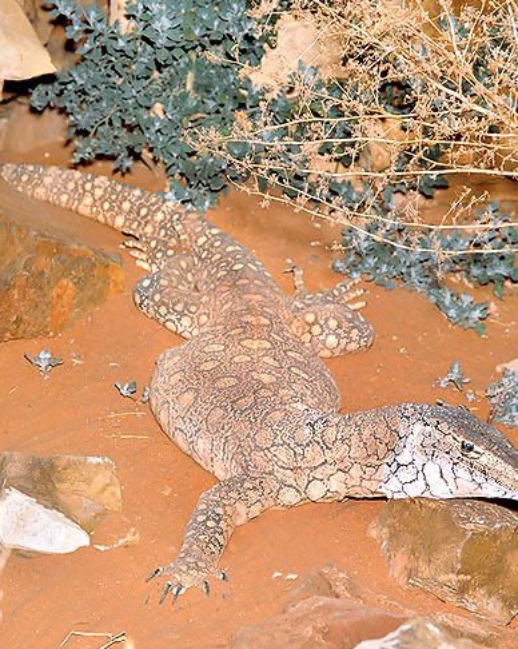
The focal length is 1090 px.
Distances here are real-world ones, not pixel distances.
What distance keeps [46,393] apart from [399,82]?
3.43 metres

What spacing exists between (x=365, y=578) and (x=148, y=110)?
4.58 meters

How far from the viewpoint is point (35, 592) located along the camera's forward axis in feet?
16.6

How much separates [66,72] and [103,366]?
2975mm

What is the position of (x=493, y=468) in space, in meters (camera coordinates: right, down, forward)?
(1.11, 0.68, 5.18)

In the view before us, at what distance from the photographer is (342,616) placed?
4.33 metres

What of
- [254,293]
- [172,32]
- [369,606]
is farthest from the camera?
[172,32]

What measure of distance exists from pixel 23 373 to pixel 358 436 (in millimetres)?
2267

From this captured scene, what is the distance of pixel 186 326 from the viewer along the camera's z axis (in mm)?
7060

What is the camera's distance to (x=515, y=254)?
7.94m

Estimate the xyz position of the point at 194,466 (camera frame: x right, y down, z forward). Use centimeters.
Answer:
(-36, 78, 605)

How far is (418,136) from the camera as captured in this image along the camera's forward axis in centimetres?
652

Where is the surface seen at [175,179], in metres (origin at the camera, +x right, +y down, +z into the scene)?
(-0.63, -1.09, 8.24)

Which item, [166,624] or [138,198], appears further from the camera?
[138,198]

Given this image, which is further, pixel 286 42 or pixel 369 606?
pixel 286 42

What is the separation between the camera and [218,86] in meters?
8.17

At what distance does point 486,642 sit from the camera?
460cm

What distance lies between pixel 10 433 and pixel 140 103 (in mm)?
3180

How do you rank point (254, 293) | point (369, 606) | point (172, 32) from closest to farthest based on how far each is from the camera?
point (369, 606)
point (254, 293)
point (172, 32)

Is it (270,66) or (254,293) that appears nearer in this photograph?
(254,293)

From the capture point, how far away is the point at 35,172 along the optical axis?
8119 mm

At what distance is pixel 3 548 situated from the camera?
16.9ft

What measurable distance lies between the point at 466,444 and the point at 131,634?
1.78 m
